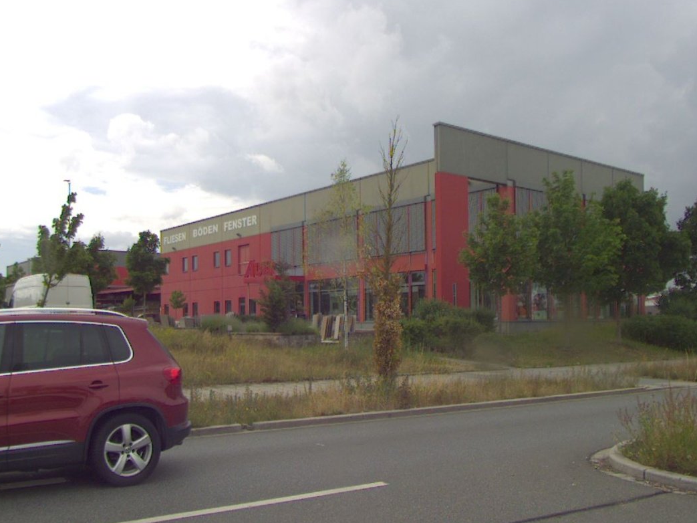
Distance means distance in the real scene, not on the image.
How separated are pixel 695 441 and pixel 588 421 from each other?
3601 mm

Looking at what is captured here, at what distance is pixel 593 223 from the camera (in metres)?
31.4

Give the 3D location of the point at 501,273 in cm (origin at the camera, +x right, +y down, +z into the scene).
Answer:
(610, 50, 2777)

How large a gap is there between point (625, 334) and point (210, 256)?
41.3 meters

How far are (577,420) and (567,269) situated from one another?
21.2 m

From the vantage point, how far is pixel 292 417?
10332 millimetres

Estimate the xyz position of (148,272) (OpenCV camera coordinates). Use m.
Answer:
(-10.68, 0.54, 34.20)

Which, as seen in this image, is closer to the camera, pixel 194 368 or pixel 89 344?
pixel 89 344

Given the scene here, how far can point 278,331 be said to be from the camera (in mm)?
29643

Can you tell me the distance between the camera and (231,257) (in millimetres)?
63902

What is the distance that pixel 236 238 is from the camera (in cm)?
6333

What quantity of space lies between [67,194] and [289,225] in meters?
37.6

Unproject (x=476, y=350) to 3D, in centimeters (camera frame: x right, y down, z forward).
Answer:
(516, 352, 2777)

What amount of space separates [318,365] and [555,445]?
11.3 metres

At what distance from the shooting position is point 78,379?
568 centimetres

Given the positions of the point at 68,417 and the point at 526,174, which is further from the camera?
the point at 526,174

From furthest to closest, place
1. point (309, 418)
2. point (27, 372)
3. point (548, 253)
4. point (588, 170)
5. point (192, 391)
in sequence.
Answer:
1. point (588, 170)
2. point (548, 253)
3. point (309, 418)
4. point (192, 391)
5. point (27, 372)

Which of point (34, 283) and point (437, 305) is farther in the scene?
point (437, 305)

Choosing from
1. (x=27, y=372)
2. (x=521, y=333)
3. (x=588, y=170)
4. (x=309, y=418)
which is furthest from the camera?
(x=588, y=170)

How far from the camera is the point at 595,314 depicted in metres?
48.4

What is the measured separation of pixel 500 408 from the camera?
39.3 ft

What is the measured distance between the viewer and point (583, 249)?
29530mm

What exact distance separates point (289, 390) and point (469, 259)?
16.2 metres
